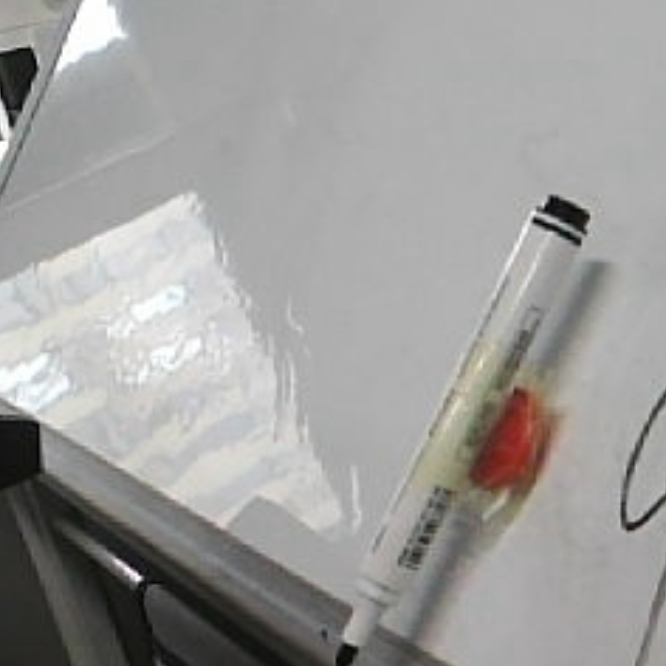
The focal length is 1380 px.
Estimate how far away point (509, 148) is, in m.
0.428
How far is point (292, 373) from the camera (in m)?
0.495
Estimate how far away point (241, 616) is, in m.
0.465
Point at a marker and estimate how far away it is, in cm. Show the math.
Location: (534, 275)
Opposite edges: (348, 665), (570, 205)
Apparent size = sqrt((570 - 348)^2 + (665 - 205)^2) = 511 px
Physical size ≈ 13.5 cm
Depth = focal length * physical size / apparent size = 1380 * 13.5 / 511 = 36.5 cm
